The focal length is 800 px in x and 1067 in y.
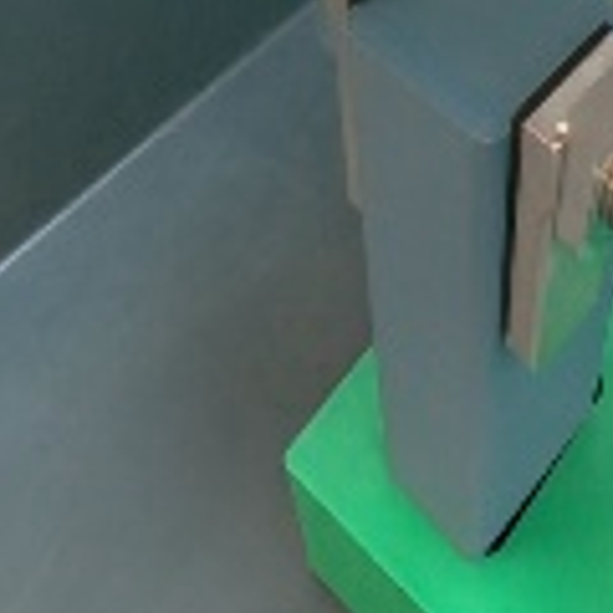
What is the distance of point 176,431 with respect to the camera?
276mm

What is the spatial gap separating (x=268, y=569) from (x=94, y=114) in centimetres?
15.9

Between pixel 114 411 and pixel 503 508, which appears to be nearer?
pixel 503 508

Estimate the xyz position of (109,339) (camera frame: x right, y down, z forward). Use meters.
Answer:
(-0.069, 0.009, 0.299)

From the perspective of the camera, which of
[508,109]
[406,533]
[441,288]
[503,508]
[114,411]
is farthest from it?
[114,411]

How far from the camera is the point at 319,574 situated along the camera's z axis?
0.24 meters

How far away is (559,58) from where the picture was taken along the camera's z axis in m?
0.12

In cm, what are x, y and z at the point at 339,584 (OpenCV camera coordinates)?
(1.0, 6.0, 22.6)

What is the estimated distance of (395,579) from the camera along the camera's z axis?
18.7 cm

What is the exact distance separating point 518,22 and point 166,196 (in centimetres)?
22.7

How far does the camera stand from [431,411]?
0.16 meters

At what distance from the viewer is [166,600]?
24.7cm

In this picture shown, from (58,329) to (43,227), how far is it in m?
0.04

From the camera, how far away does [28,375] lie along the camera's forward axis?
29.6 cm

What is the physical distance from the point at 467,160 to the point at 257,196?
0.698 ft

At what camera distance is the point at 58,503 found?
26.9 centimetres

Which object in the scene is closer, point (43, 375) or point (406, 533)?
point (406, 533)

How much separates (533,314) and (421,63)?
0.04 metres

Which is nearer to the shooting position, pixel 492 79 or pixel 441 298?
pixel 492 79

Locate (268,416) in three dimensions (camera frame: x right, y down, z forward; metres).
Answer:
(-0.012, 0.028, 0.273)

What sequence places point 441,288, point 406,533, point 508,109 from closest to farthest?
point 508,109, point 441,288, point 406,533

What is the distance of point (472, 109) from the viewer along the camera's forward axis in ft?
0.37

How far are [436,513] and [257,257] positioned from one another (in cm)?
14.5
